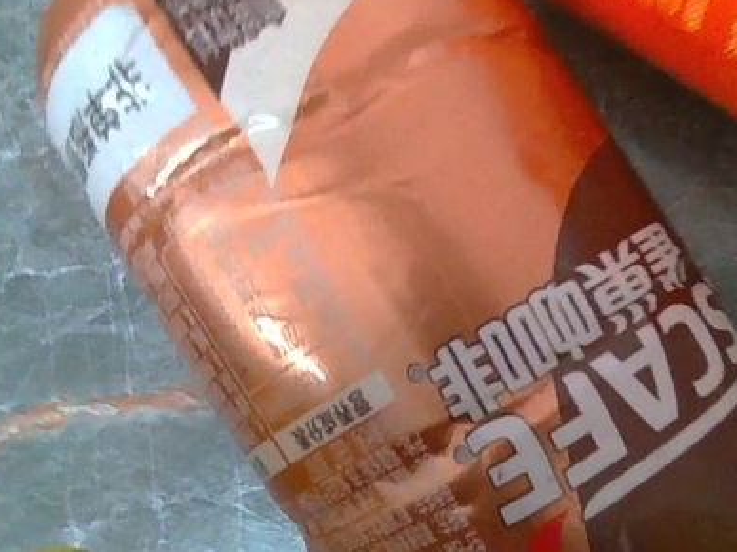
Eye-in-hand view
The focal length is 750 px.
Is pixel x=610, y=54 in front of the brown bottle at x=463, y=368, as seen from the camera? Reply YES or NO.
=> NO
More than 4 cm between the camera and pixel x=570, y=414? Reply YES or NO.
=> YES
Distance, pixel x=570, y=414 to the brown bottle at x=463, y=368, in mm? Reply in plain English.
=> The direct distance between pixel x=570, y=414 and the brown bottle at x=463, y=368 works out to 11 mm.
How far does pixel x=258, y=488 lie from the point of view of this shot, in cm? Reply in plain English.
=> From the viewpoint of this photo, pixel x=258, y=488 is 14.1 cm away.
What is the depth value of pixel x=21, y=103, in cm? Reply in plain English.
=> The camera sees pixel x=21, y=103 at a depth of 17.1 cm.
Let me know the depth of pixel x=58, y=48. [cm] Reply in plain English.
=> Looking through the camera, pixel x=58, y=48 is about 8.5 cm away.
